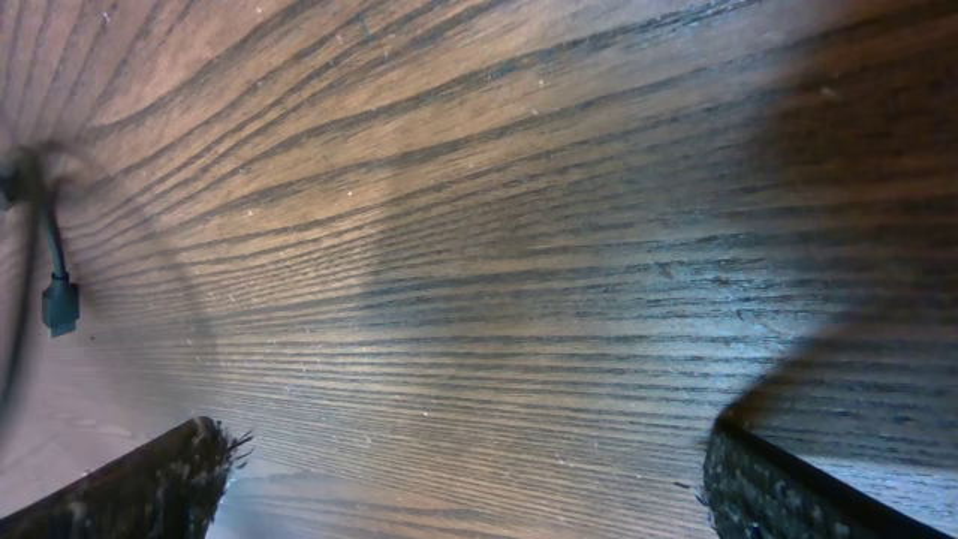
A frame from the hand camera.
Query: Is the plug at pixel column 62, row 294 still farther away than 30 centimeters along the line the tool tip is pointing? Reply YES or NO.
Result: NO
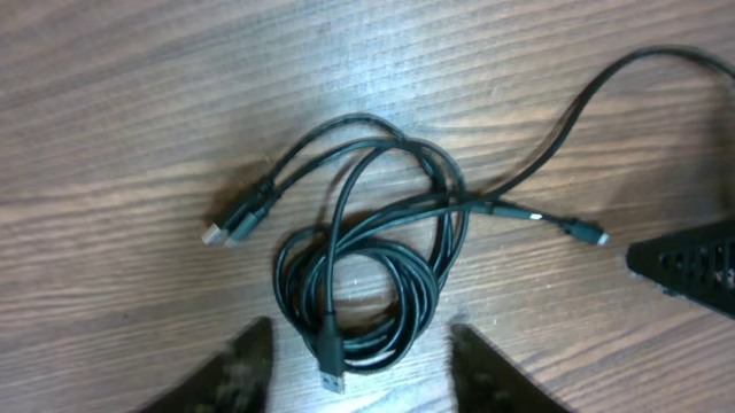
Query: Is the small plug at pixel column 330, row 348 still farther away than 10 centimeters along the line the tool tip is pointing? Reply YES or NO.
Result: NO
